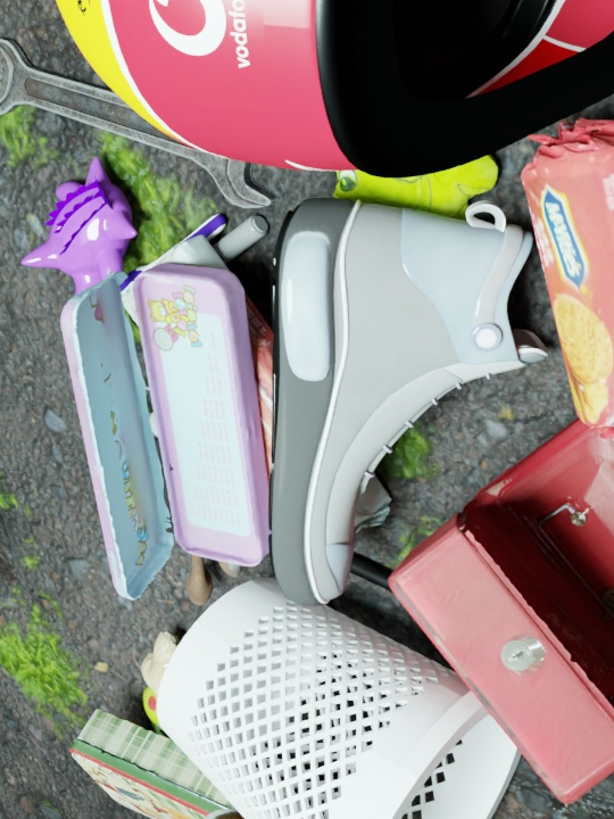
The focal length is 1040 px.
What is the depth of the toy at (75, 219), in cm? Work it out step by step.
Edge pixels: (98, 157), (44, 268)
Actual size across the view ≈ 8.6 cm
Apparent size = √((98 - 44)² + (268 - 157)²) = 123 px
Distance from the camera = focal length · actual size / apparent size = 1040 · 8.6 / 123 = 72.7 cm
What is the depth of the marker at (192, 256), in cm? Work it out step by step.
Edge pixels: (124, 310), (261, 215)
Actual size across the view ≈ 11.4 cm
Apparent size = √((261 - 124)² + (310 - 215)²) = 167 px
Distance from the camera = focal length · actual size / apparent size = 1040 · 11.4 / 167 = 71.0 cm
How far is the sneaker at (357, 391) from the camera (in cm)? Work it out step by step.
Edge pixels: (321, 198), (321, 604)
Actual size across the view ≈ 24.3 cm
Apparent size = 604 - 198 = 406 px
Distance from the camera = focal length · actual size / apparent size = 1040 · 24.3 / 406 = 62.2 cm
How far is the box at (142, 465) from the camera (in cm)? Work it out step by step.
Edge pixels: (157, 268), (212, 559)
Actual size across the view ≈ 18.9 cm
Apparent size = √((212 - 157)² + (559 - 268)²) = 296 px
Distance from the camera = focal length · actual size / apparent size = 1040 · 18.9 / 296 = 66.4 cm
